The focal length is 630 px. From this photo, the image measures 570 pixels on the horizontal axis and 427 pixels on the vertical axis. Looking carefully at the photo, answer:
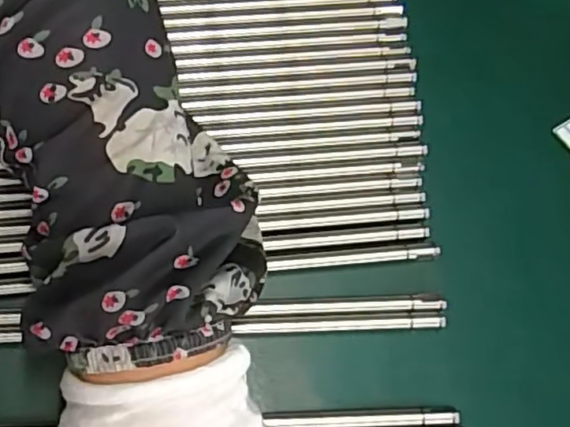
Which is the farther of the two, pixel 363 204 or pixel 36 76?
pixel 363 204

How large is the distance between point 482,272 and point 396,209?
49mm

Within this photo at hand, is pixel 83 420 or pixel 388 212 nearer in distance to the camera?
pixel 83 420

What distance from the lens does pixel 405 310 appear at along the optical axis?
0.292m

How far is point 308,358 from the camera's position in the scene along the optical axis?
0.938ft

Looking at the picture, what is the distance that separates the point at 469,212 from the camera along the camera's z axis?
31.7 centimetres

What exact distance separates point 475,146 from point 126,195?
0.622 feet

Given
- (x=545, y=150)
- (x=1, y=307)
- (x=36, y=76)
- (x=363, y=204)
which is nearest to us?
(x=36, y=76)

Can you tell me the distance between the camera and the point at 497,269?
1.022ft

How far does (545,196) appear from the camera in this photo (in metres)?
0.330

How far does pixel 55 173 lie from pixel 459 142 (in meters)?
0.203

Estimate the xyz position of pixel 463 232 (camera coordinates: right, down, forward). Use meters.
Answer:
(0.082, 0.009, 0.312)

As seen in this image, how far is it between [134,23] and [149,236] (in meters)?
0.076

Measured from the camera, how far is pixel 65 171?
0.683 ft

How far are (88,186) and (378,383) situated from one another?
15.8cm

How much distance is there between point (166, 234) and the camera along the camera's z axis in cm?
21.0

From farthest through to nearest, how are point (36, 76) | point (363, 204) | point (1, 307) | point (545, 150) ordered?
point (545, 150) → point (363, 204) → point (1, 307) → point (36, 76)

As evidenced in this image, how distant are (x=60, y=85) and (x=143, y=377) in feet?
0.340

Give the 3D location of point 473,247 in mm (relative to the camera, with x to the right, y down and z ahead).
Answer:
(86, 16, 311)

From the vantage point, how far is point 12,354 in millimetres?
260

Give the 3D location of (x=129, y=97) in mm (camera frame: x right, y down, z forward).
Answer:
(-54, -41, 214)

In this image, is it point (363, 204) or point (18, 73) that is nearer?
point (18, 73)

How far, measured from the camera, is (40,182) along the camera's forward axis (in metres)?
0.211
